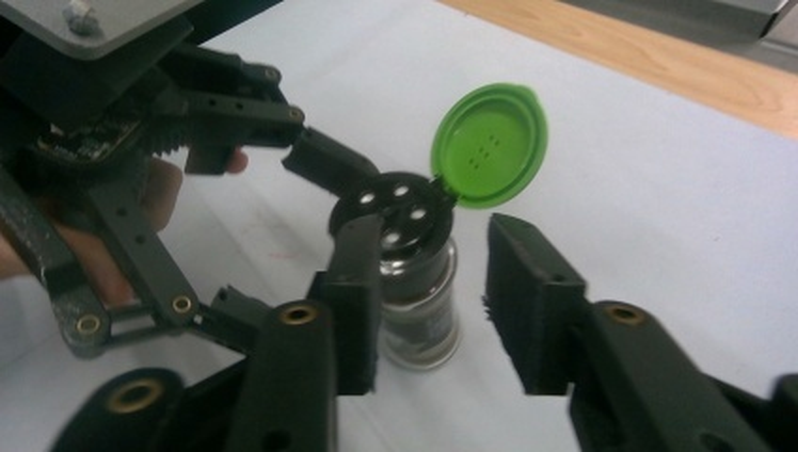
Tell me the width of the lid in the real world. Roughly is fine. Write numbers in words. four centimetres
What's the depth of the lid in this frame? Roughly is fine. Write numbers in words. thirteen centimetres
